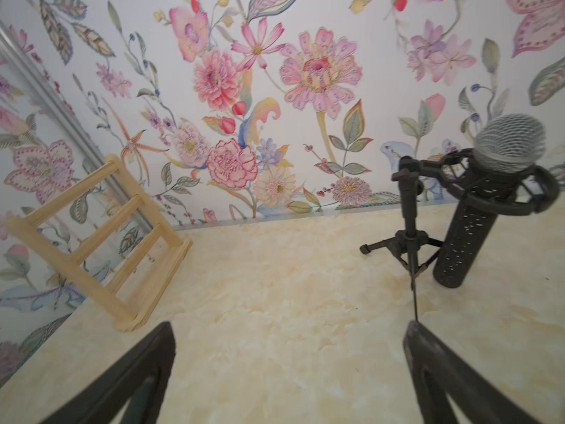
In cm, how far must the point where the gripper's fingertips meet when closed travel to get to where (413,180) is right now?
23.5

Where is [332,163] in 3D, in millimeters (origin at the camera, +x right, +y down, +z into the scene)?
(113, -104, 526)

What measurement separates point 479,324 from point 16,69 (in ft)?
3.585

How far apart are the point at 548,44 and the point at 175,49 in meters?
0.635

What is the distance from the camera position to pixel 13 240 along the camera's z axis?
60.1 centimetres

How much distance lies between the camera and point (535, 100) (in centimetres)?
36.5

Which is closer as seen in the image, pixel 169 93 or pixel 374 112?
pixel 374 112

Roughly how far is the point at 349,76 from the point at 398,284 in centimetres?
34.6

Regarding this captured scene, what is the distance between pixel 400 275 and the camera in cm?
39.2

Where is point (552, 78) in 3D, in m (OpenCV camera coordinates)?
(0.416, -0.191, 0.345)

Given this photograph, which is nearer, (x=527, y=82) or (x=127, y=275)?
(x=527, y=82)

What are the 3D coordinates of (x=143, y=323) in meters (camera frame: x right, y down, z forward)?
(-0.299, 0.222, 0.527)

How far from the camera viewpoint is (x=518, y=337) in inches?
11.04

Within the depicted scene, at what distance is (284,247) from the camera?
1.795 ft

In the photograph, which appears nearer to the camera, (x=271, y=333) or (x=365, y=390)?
(x=365, y=390)

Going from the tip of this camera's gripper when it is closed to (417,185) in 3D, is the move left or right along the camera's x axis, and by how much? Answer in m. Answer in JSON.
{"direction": "right", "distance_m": 0.160}

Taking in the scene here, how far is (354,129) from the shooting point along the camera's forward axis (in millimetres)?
469

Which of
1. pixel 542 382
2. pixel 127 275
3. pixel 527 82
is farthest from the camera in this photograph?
pixel 127 275

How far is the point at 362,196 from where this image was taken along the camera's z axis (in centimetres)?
55.6

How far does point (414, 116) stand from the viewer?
42.5 centimetres

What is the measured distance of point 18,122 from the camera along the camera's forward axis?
0.617 m

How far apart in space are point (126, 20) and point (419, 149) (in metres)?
0.641

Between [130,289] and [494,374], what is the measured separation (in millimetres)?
732

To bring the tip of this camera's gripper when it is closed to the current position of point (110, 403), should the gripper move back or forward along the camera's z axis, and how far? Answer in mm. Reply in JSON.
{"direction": "back", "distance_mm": 33}

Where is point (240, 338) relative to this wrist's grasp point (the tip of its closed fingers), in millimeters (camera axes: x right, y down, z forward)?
(-75, 153, 317)

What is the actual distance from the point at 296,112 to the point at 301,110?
1.1 cm

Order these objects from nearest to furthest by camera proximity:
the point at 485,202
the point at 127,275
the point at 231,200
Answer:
the point at 485,202
the point at 127,275
the point at 231,200
